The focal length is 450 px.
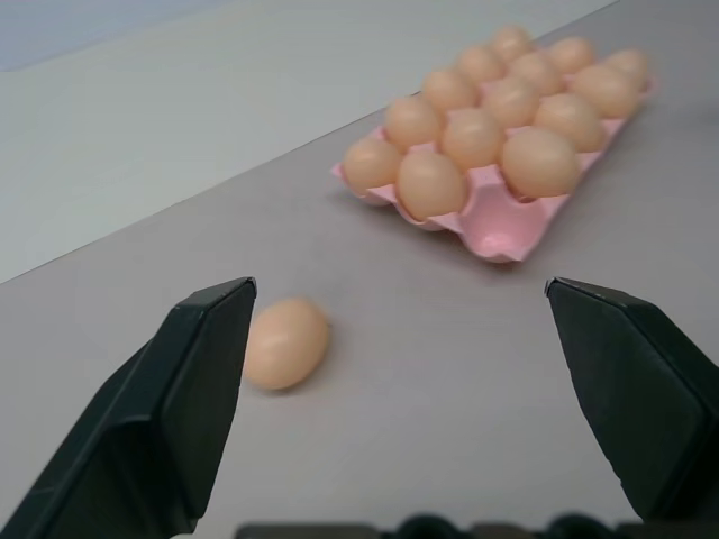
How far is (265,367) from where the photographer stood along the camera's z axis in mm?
205

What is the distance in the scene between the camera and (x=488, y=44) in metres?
0.367

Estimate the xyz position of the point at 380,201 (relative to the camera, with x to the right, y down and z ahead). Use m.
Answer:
(0.013, -0.043, 0.273)

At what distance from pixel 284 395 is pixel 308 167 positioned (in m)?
0.188

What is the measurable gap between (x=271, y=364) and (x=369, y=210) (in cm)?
13.5

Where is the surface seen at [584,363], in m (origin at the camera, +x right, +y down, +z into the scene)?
(0.045, 0.018, 0.087)

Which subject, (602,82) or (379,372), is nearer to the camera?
(379,372)

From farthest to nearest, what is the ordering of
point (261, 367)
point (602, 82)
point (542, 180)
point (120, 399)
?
point (602, 82), point (542, 180), point (261, 367), point (120, 399)

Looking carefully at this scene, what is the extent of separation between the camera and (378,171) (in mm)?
270

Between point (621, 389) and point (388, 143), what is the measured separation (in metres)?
0.235

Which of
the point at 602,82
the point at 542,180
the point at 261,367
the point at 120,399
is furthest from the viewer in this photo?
the point at 602,82

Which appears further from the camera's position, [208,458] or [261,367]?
[261,367]

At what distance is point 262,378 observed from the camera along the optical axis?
208 millimetres

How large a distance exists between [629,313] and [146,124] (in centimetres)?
45.0

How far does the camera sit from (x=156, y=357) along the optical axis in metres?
0.066

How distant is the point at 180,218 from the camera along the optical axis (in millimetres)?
314

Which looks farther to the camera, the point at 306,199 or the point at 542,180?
the point at 306,199

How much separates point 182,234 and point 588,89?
29.0 centimetres

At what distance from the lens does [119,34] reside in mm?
577

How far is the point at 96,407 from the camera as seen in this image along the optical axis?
61mm

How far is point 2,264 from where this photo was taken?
301mm

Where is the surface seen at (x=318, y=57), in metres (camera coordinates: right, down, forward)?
(-0.044, -0.235, 0.481)

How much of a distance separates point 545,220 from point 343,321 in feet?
0.401
